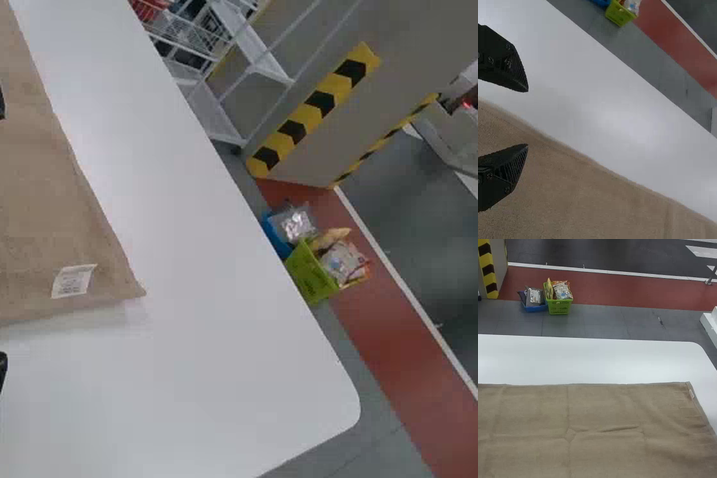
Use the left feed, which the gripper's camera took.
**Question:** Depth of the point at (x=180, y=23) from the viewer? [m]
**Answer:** 2.29 m

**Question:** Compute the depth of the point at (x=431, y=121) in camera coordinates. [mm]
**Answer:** 6666 mm

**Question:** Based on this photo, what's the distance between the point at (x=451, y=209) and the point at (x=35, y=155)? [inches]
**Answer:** 201 in

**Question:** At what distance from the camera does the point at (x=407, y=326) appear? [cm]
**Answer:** 270 cm

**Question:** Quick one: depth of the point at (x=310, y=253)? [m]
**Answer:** 2.06 m

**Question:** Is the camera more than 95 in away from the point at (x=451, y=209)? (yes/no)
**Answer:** Yes

